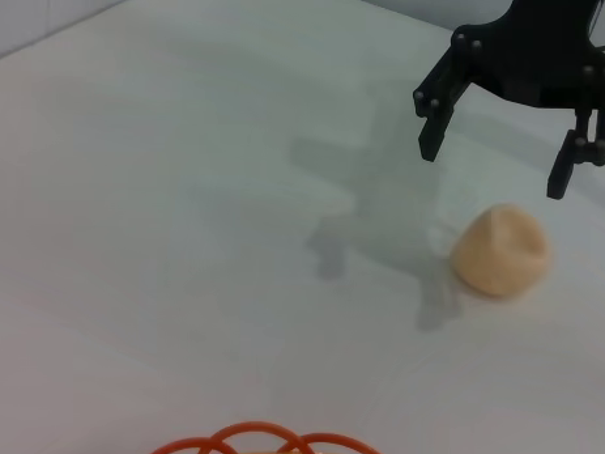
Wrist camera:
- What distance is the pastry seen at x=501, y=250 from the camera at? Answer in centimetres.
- 48.6 centimetres.
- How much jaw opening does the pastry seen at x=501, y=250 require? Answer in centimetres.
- 5.3 centimetres.
